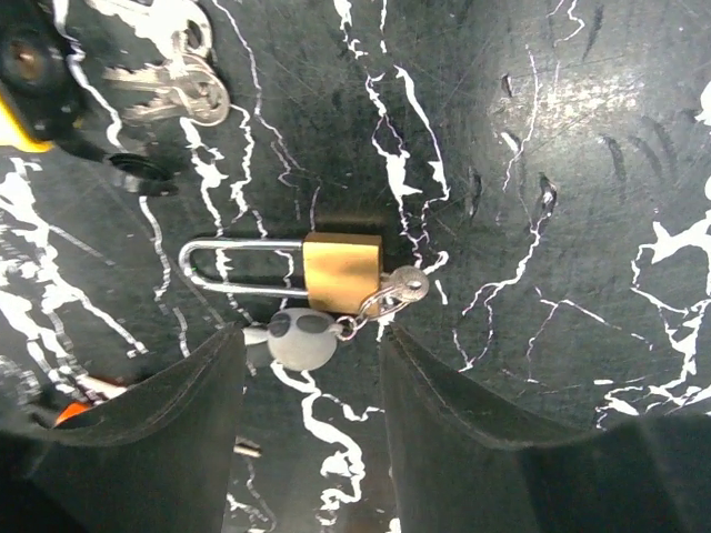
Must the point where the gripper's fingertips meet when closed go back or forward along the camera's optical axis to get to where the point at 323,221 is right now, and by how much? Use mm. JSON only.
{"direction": "forward", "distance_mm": 22}

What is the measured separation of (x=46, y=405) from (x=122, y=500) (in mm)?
264

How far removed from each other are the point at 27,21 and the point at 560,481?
172mm

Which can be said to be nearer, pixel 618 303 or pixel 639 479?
pixel 639 479

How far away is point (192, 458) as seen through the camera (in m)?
0.085

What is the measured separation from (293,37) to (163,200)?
0.077 metres

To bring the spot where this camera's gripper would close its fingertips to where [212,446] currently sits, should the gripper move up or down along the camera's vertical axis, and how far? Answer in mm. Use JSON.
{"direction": "down", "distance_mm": 18}

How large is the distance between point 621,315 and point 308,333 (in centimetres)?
11.0

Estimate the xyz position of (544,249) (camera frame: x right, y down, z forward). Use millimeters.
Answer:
(62, -6, 164)

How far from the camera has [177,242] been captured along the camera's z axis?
7.28 inches

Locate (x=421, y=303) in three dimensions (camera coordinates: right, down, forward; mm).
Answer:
(24, 14, 184)

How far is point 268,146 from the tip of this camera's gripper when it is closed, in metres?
0.063

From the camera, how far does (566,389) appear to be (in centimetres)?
19.8

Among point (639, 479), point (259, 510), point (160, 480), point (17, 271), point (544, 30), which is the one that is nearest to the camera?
point (639, 479)

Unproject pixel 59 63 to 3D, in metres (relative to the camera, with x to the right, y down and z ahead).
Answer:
(-0.092, -0.063, 0.143)

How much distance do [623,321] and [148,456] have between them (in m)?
0.167

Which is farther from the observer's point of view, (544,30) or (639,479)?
(544,30)

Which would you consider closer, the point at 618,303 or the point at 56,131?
the point at 56,131

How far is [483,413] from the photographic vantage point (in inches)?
3.20

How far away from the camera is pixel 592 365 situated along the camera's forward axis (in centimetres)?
18.9

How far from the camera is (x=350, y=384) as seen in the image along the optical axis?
215mm

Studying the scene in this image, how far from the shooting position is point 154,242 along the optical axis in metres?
0.186

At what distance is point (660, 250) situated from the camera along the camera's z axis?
6.27 inches

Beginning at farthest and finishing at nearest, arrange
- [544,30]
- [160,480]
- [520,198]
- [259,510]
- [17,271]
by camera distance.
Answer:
1. [259,510]
2. [17,271]
3. [520,198]
4. [544,30]
5. [160,480]

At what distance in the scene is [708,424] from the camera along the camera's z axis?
36mm

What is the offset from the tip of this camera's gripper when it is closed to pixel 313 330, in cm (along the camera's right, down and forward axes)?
(-0.2, 0.3, 2.6)
